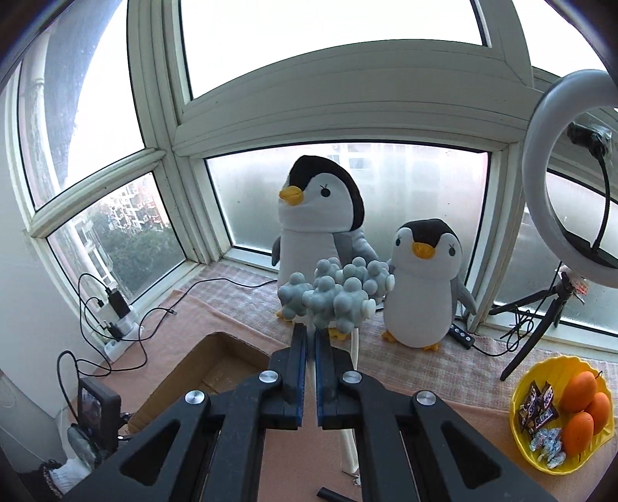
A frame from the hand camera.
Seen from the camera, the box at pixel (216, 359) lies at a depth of 40 centimeters.
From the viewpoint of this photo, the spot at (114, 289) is 45 centimeters away.
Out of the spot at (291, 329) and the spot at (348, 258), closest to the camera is the spot at (348, 258).
